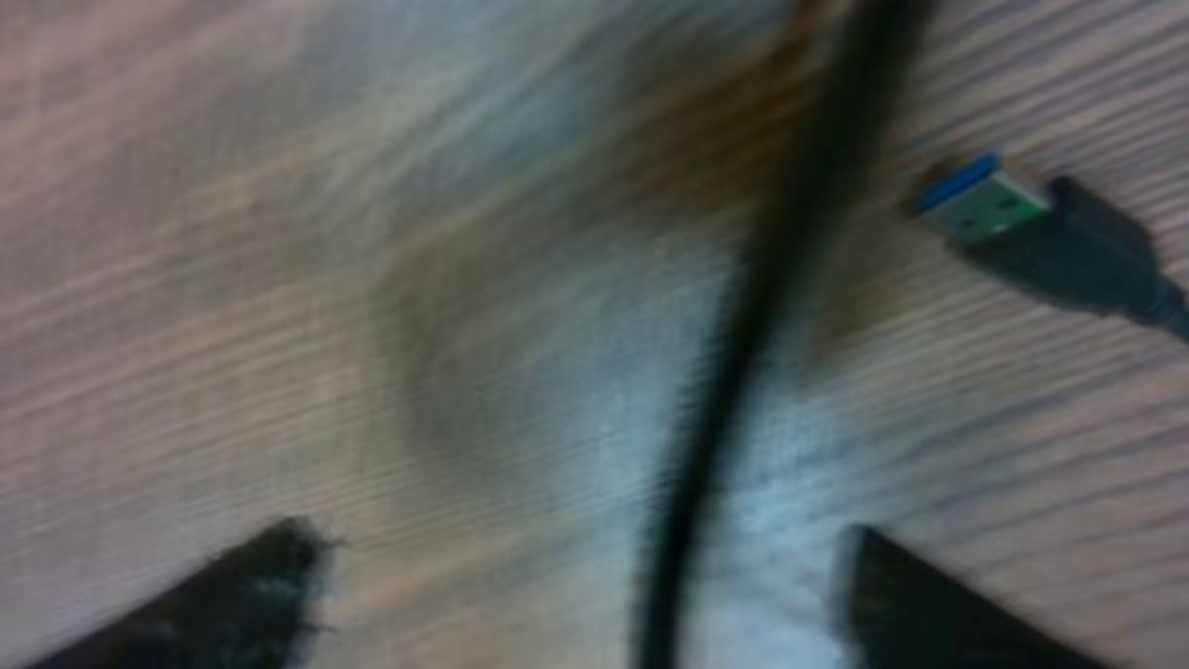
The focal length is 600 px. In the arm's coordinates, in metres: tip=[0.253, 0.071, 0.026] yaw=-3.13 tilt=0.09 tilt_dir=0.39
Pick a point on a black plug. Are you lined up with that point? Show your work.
Black plug: at (1059, 242)
Going straight down, the gripper lands at: (603, 420)
Offset right in the picture: about 0.074 m
Offset up in the picture: about 0.043 m
Picture right, in the arm's axes = (cos(yaw), sin(yaw)) = (cos(-3.13), sin(-3.13)) = (-1.000, -0.012)
Picture up, in the arm's axes = (-sin(yaw), cos(yaw)) = (0.012, -1.000)
Move = offset right * picture right + offset up * picture up = 0.074 * (-1.000, -0.012) + 0.043 * (0.012, -1.000) = (-0.073, -0.044) m
Goal = tip + move = (0.253, 0.071) + (-0.073, -0.044) = (0.180, 0.027) m
Length of the move = sqrt((-0.073)^2 + (-0.044)^2) = 0.085 m
Lined up (within 0.02 m)? 0.085 >= 0.02, so no
